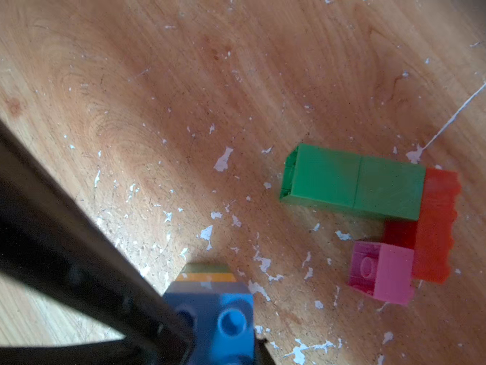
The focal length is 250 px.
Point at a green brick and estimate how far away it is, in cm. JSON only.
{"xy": [391, 181], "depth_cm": 14.9}
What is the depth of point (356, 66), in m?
0.185
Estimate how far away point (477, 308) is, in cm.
17.0
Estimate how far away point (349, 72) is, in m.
0.185
